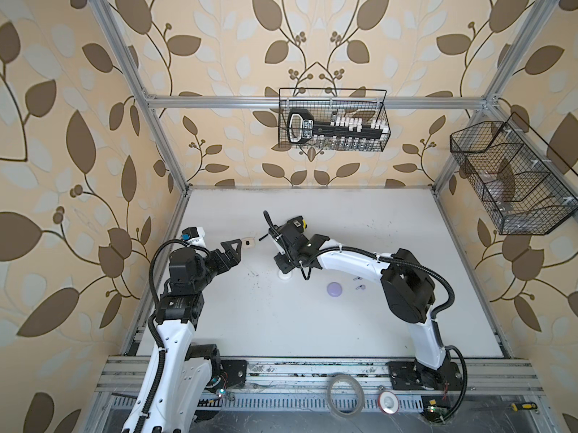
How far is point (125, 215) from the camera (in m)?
0.865
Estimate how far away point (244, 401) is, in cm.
71.7
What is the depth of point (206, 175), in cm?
121.0
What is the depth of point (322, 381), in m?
0.745
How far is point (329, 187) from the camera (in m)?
1.259
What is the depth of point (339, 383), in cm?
74.1
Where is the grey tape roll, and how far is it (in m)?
(348, 377), 0.712 m
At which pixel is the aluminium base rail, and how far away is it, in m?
(267, 376), 0.764 m
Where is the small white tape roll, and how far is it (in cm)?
(387, 400), 70.9 cm
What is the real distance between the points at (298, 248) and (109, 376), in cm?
65.8
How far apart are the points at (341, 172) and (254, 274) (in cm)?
58.8
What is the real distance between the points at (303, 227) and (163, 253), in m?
0.572
